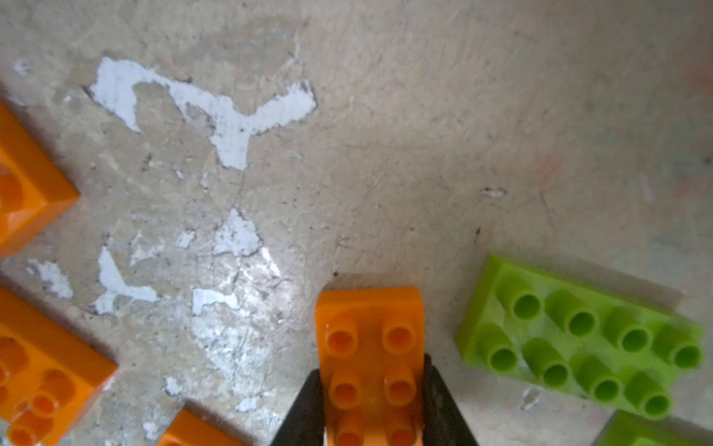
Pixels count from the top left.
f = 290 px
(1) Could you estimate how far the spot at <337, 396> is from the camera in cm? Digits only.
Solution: 8.6
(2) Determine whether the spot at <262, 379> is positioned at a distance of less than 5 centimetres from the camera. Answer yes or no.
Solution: no
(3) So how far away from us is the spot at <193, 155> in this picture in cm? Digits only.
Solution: 8.5
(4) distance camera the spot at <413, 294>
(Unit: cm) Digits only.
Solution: 8.5
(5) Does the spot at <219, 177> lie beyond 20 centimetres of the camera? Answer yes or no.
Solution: no
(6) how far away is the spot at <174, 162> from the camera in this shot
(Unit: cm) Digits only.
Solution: 8.6
